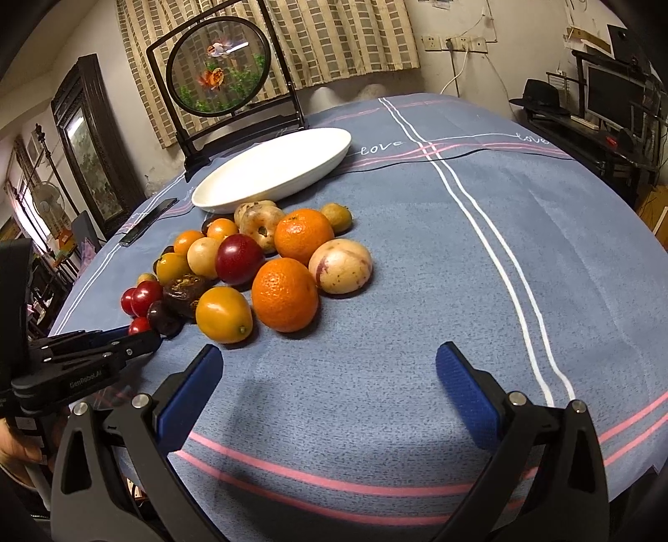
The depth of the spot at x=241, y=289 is twenty centimetres.
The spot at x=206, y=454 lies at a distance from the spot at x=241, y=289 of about thirteen centimetres.
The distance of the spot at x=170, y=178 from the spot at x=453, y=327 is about one hundred seventy-nine centimetres.
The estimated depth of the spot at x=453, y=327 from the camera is thirteen centimetres.
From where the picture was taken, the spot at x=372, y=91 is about ninety-nine centimetres away.
